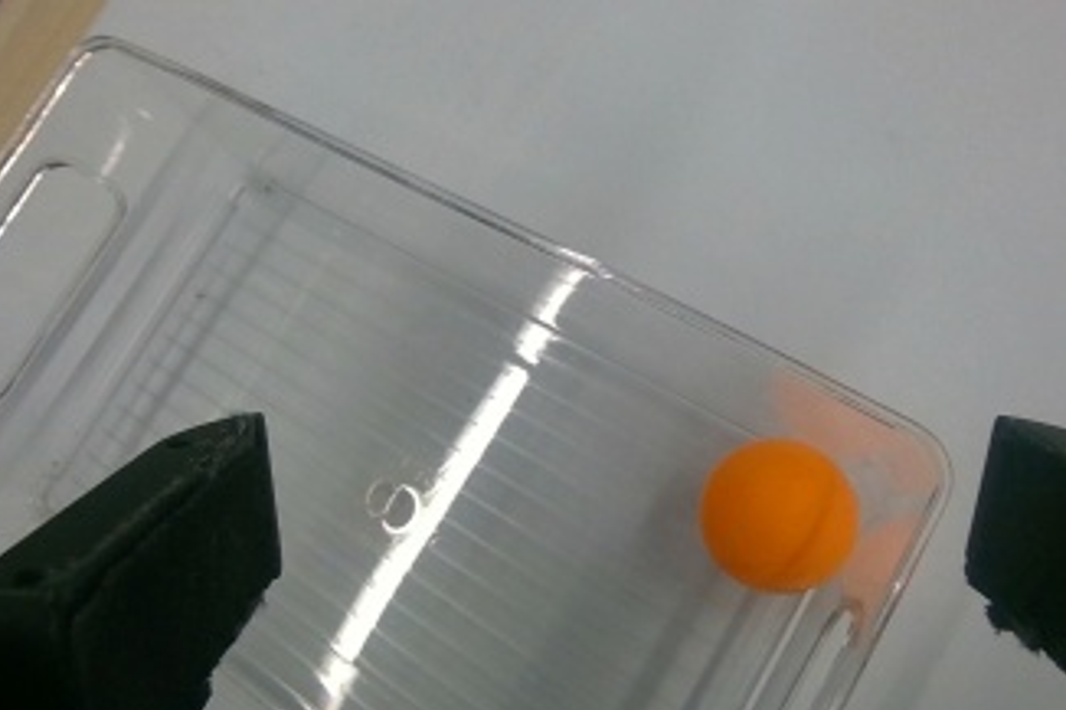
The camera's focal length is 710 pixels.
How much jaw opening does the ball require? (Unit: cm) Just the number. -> 4
